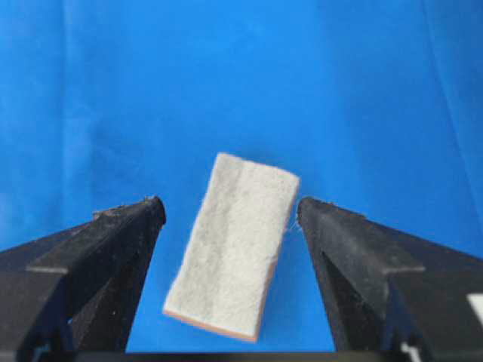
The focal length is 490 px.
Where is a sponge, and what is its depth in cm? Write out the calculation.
Position in the image: (234, 243)
Edge pixels: (208, 329), (254, 162)
Apparent span = sqrt((254 - 208)**2 + (329 - 162)**2) = 173 px
Physical span ~ 11.0 cm
Distance = focal length * physical span / apparent span = 490 * 11.0 / 173 = 31.2 cm
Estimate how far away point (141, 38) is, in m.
0.388
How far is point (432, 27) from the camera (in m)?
0.388
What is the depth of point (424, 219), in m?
0.332
